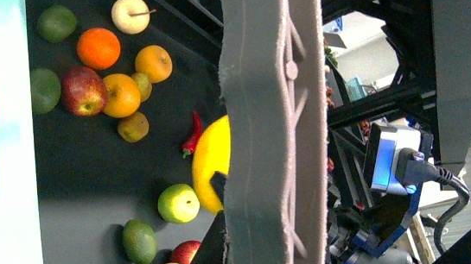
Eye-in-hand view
(1) A scanner reads this picture one horizontal line at a time, beginning with the bottom line. Which of the red fruit @ <183, 254> or the orange @ <98, 47> does it reach first?
[A] the red fruit
[B] the orange
Solution: [A] the red fruit
(2) Is it wrong to say the red fruit @ <183, 254> isn't to the left of the orange @ <98, 47>?
[A] no
[B] yes
Solution: [A] no
(3) Splitting the picture with one vertical line so the red fruit @ <183, 254> and the orange @ <98, 47> land on different sides, which side gets the orange @ <98, 47>: left or right?
[A] left
[B] right
Solution: [A] left
